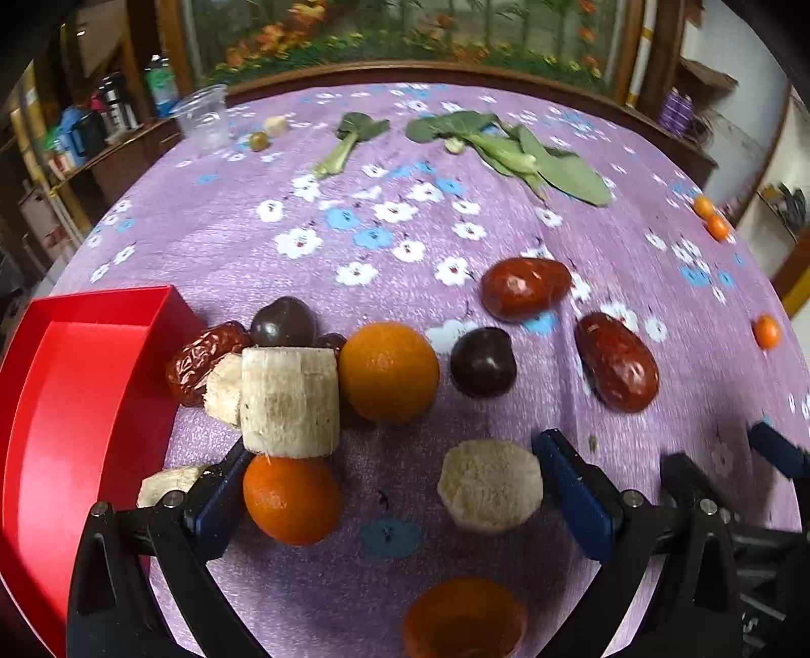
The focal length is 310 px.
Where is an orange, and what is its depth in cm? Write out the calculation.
Pixel: (386, 364)
Opposite edges: (388, 322), (388, 422)
Span in the image = 422 - 322 = 100 px
Real span ≈ 3.3 cm
Distance from the camera = focal length × real span / span in the image = 310 × 3.3 / 100 = 10.2 cm
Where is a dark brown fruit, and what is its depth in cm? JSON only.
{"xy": [622, 368], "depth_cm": 10.4}
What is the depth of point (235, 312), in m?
0.145
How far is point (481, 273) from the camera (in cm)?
15.7
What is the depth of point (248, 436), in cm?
7.8
